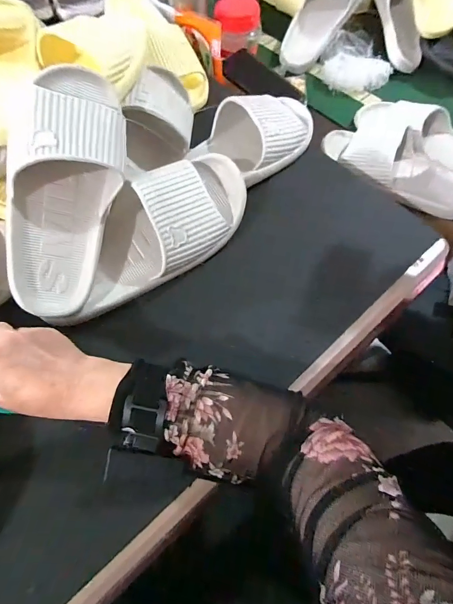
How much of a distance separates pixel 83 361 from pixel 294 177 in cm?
37.2

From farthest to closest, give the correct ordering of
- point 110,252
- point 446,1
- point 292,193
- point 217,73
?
point 446,1
point 217,73
point 292,193
point 110,252

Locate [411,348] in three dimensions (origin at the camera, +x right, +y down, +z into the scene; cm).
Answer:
(37.9, 9.5, 73.2)

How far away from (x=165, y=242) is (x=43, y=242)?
4.94 inches

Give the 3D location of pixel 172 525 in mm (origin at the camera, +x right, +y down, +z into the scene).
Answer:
(-51, 211, 325)

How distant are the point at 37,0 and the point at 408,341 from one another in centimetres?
99.0

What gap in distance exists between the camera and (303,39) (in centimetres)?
78.7

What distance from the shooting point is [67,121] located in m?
0.344

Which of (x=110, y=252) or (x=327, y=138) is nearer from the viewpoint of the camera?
(x=110, y=252)

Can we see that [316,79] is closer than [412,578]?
No

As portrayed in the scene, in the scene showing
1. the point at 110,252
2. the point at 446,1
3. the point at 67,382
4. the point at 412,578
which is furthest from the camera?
the point at 446,1

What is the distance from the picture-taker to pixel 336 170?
515mm

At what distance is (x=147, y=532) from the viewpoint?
1.040ft

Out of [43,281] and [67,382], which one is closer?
[67,382]

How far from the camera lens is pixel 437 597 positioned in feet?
0.573

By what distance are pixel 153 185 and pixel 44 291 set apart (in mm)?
160

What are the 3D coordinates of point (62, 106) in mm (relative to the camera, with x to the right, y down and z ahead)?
(-164, -195, 349)

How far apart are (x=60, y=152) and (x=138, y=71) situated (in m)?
0.189

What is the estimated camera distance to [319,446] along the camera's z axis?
0.905 feet

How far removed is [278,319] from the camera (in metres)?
0.427

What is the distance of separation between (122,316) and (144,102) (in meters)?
0.265

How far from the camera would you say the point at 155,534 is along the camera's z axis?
1.044 feet

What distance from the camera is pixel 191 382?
1.020ft
